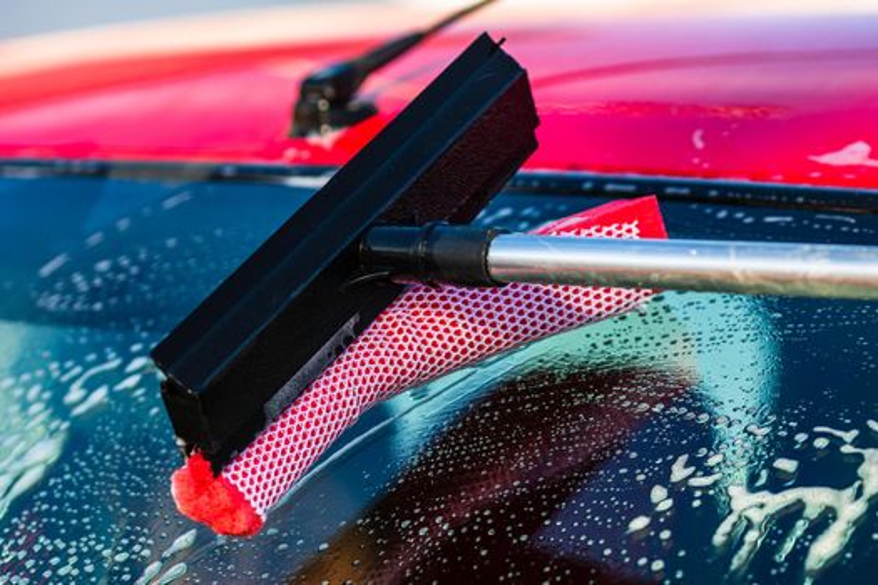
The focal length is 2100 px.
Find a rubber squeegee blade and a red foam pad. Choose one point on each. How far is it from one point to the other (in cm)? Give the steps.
Rubber squeegee blade: pixel (323, 253), depth ≈ 74.8 cm
Red foam pad: pixel (407, 365), depth ≈ 78.9 cm
Gap in the image plane ≈ 5.1 cm
Depth gap = 78.9 - 74.8 = 4.1 cm
Total distance = √(gap in the image plane² + depth gap²) = √(5.1² + 4.1²) = 6.5 cm
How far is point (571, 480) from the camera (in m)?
0.745
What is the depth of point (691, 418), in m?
0.758
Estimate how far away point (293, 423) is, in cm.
74.8
